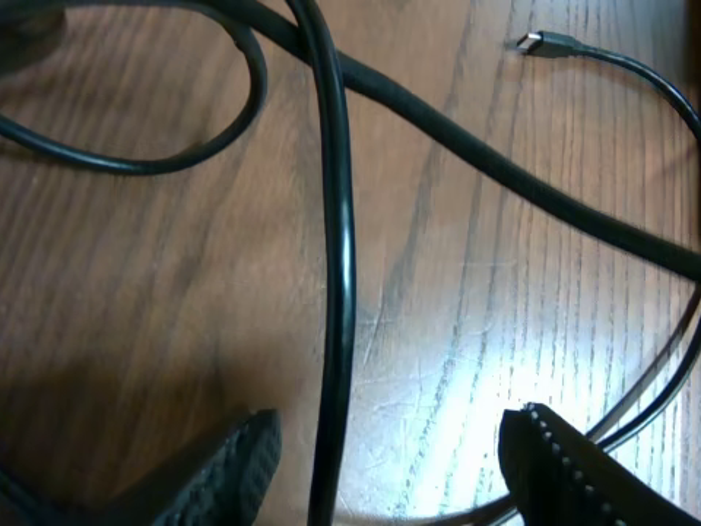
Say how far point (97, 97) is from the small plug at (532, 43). Point (97, 97) and the small plug at (532, 43) sit about 17.3 cm from each other.
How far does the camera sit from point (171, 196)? Measured from the camera, point (171, 196) is 15.5 cm away.
